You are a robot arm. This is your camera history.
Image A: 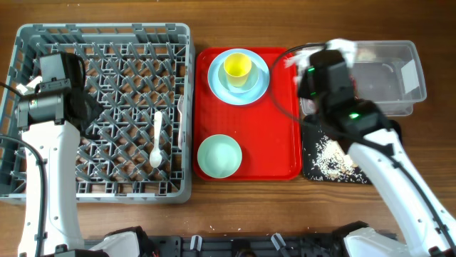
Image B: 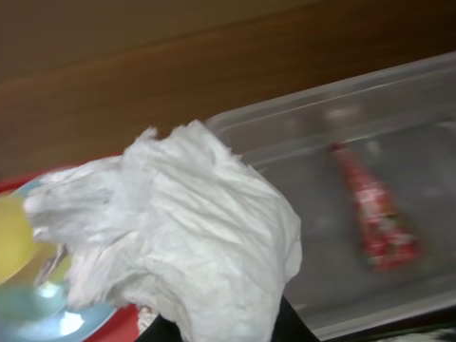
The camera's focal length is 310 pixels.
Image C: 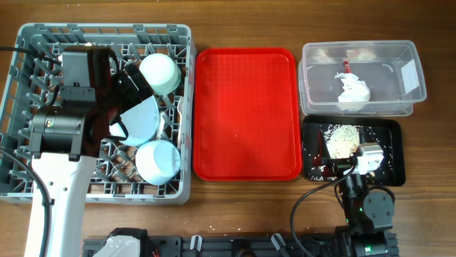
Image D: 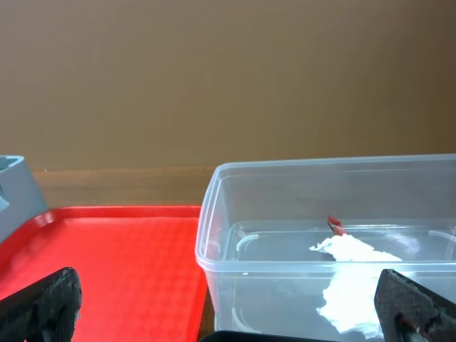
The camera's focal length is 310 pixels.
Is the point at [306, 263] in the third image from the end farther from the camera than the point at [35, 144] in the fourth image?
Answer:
nope
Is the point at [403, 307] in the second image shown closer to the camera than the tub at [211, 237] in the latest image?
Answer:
yep
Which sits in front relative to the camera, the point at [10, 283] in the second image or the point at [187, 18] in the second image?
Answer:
the point at [10, 283] in the second image
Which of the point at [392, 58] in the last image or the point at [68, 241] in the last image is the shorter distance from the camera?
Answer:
the point at [68, 241] in the last image
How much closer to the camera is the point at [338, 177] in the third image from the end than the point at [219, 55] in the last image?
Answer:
216 millimetres
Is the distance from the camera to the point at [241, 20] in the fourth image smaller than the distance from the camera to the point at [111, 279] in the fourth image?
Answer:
nope
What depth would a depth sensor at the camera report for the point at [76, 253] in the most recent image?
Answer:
406 millimetres
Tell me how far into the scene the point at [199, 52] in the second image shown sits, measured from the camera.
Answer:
439 millimetres
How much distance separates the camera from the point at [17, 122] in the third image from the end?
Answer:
413 millimetres
